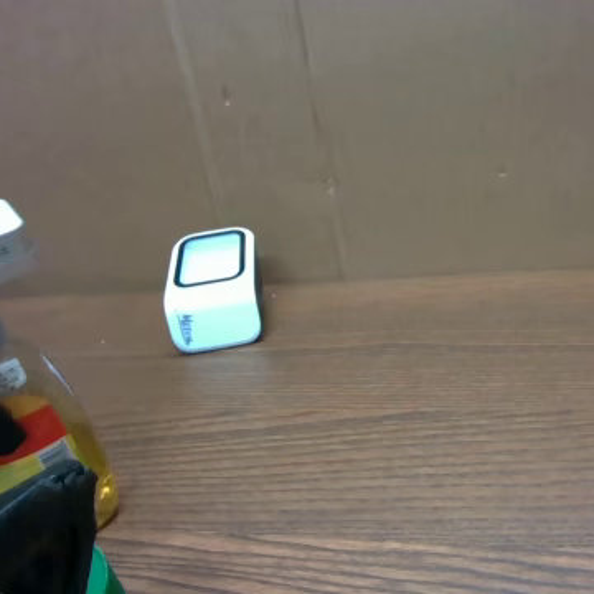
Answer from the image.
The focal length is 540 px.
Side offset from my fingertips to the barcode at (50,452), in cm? The arm's lateral step to align the jaws with the barcode at (50,452) is 18.3 cm to the left.
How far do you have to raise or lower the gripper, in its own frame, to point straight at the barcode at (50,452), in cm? For the arm to point straight at the barcode at (50,452), its up/down shift in the gripper's frame is 13.1 cm down.
